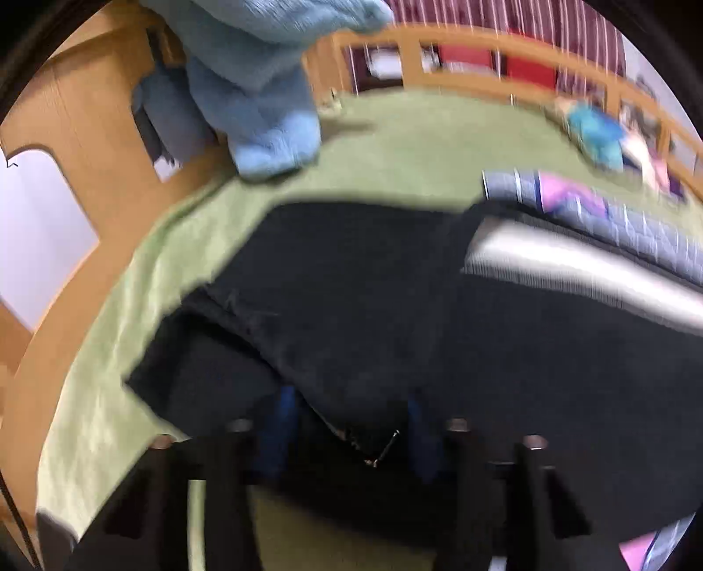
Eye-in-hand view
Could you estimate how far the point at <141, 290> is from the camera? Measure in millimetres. 210 mm, roughly.
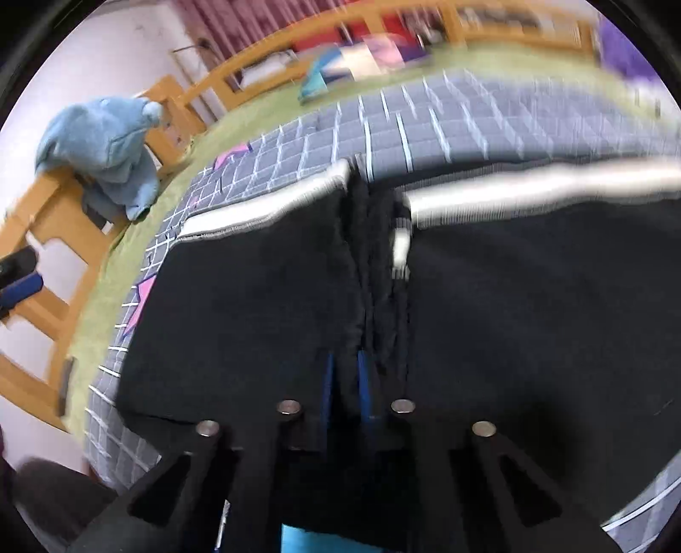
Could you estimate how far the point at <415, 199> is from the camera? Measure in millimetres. 193 mm, roughly.
